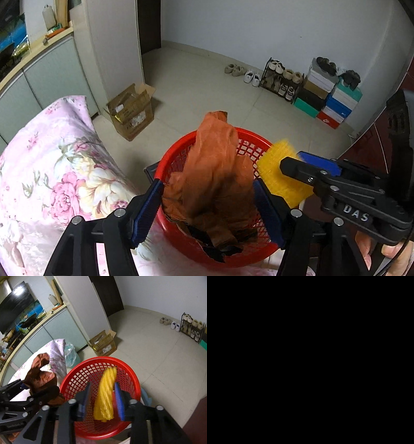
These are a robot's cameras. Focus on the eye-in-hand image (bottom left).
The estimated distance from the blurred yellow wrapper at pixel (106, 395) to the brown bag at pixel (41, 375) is 10.9 centimetres.
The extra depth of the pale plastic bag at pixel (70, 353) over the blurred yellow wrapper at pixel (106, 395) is 92.9 centimetres.
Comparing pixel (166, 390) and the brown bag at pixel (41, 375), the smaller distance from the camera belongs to the brown bag at pixel (41, 375).
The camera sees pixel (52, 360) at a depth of 32.0 centimetres.
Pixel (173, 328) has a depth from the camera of 104.1 centimetres.
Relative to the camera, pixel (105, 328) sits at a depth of 110.1 centimetres.
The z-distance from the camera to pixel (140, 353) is 102.2 centimetres.
